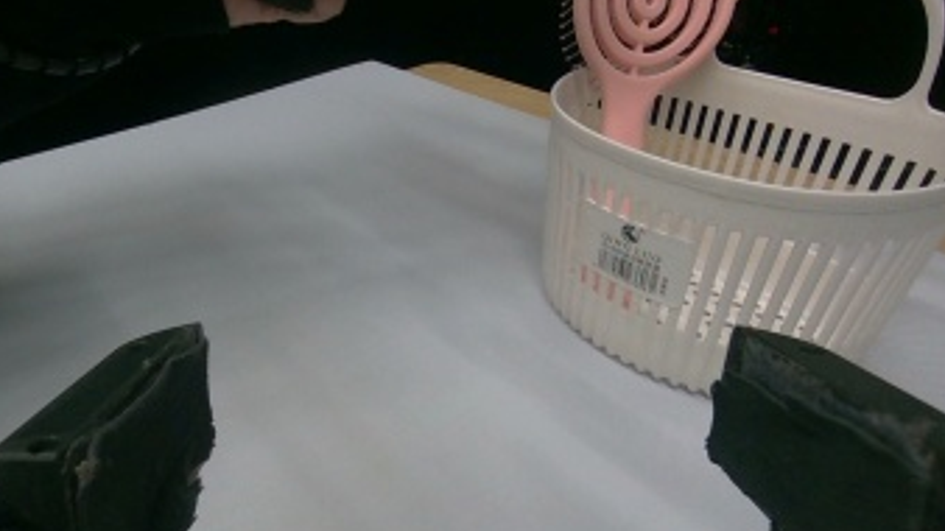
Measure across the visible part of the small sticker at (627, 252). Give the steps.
Physical size ≈ 4.4 cm
Opposite edges: (585, 238), (688, 274)
Apparent size = sqrt((688 - 585)^2 + (274 - 238)^2) = 109 px
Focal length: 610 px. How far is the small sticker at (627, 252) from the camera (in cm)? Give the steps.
Distance = focal length * physical size / apparent size = 610 * 4.4 / 109 = 24.6 cm
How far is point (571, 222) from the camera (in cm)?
26.0
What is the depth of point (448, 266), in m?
0.343
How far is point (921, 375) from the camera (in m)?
0.263
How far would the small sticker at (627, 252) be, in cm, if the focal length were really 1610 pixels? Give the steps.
Distance = focal length * physical size / apparent size = 1610 * 4.4 / 109 = 65.0 cm
